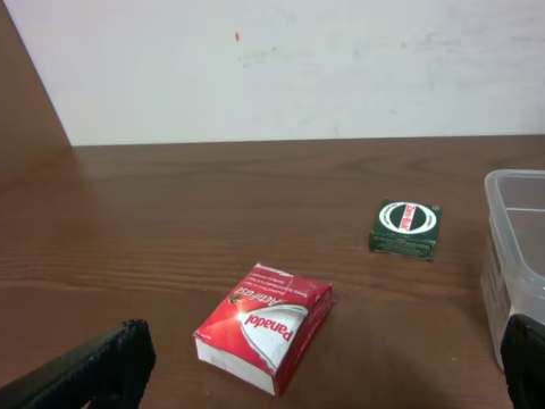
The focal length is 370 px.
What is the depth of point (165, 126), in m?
0.65
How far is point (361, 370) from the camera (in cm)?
26.3
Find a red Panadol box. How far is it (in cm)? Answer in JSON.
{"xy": [256, 333], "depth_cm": 25.3}
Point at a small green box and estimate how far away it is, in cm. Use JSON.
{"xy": [404, 231], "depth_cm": 35.2}
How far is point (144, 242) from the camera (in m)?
0.42
